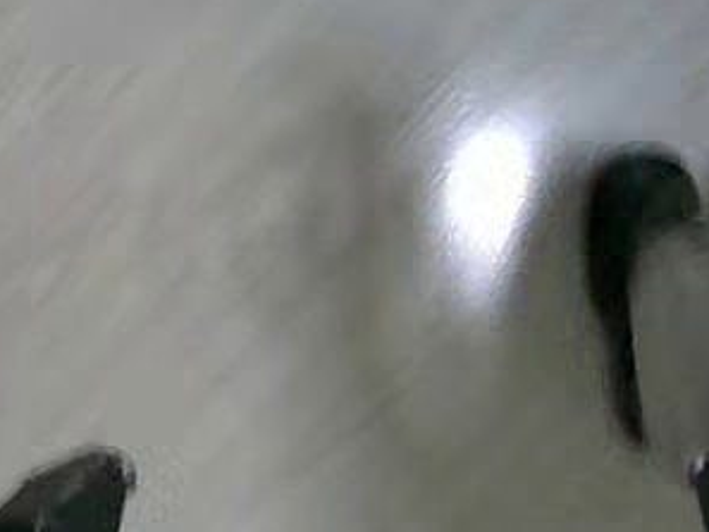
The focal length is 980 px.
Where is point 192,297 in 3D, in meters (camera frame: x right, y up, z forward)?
(-0.114, -0.022, 0.681)

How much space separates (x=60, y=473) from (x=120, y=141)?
59.5cm

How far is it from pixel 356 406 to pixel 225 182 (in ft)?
0.590

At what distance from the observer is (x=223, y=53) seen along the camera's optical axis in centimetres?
65.1

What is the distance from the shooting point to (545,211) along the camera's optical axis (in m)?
0.649

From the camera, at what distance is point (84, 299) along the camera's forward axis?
2.261 feet

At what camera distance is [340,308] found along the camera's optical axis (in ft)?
2.201

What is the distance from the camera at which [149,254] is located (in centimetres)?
67.9

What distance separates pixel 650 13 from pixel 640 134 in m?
0.072

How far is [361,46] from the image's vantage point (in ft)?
1.996

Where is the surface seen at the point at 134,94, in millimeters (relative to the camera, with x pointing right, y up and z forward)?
(-148, 115, 664)

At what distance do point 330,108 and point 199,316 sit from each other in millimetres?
170

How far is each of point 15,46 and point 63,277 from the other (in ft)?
0.527

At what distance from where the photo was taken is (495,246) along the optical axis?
0.654 metres

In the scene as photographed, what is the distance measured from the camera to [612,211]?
2.099 ft

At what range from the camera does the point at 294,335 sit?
67.7 cm

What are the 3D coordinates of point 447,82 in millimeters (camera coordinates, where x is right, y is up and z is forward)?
(57, 112, 604)

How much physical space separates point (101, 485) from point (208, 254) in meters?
0.578
